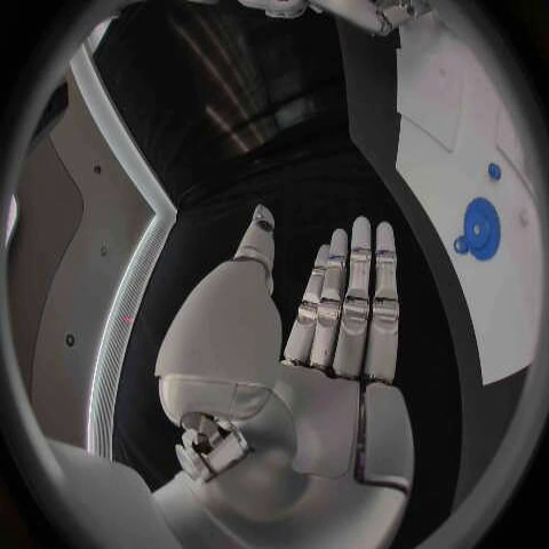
Find the distance between the spot at pixel (206, 166) and the camera. Report lengths in centimeters. No need to be exact. Answer in a sentence. Answer: Along the camera's viewing axis, the spot at pixel (206, 166) is 111 centimetres out.
Distance of the spot at pixel (411, 326) relative to the spot at pixel (167, 182)? Report lengths in centimeters. No need to be exact. Answer in a sentence. Answer: Measured point to point, the spot at pixel (167, 182) and the spot at pixel (411, 326) are 186 centimetres apart.
depth of the spot at pixel (307, 137)
Report lengths in centimeters. No need to be exact. Answer in a sentence. Answer: In this image, the depth of the spot at pixel (307, 137) is roughly 99 centimetres.
Which one is more in the foreground, the spot at pixel (300, 119) or the spot at pixel (167, 182)? Answer in a sentence. Answer: The spot at pixel (300, 119) and the spot at pixel (167, 182) differ in depth, and the closer of them is the spot at pixel (300, 119).
